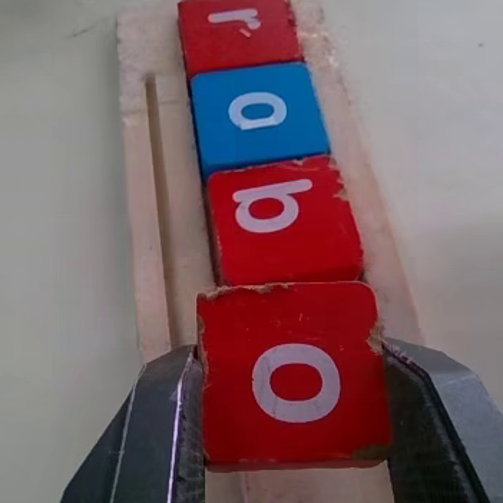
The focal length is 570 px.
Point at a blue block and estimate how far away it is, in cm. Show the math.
Pixel: (255, 113)
Edges: (197, 126), (318, 102)
Size in pixels = sqrt((318 - 197)^2 + (126 - 102)^2) = 123 px
Real size ≈ 3.1 cm
Depth = focal length * real size / size in pixels = 570 * 3.1 / 123 = 14.4 cm
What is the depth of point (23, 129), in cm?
15.5
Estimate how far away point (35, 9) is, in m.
0.175
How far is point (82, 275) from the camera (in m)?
0.135
